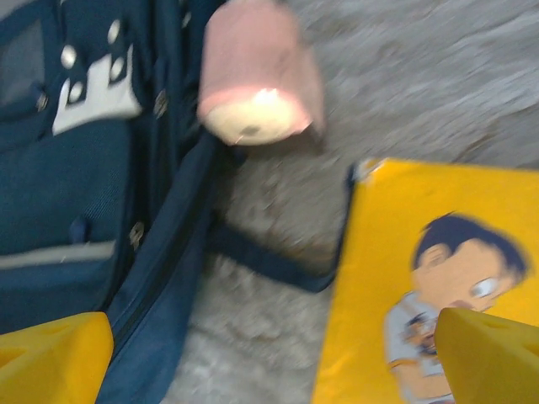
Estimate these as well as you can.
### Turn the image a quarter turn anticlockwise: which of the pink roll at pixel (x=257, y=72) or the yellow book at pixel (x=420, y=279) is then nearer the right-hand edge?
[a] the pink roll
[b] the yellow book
b

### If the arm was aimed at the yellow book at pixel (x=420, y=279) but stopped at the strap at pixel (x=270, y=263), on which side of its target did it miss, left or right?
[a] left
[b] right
a

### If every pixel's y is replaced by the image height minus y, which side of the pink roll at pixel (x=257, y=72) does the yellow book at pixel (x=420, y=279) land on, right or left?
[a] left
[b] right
b

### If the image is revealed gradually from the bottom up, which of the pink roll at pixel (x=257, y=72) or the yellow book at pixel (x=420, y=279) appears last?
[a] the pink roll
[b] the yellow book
a

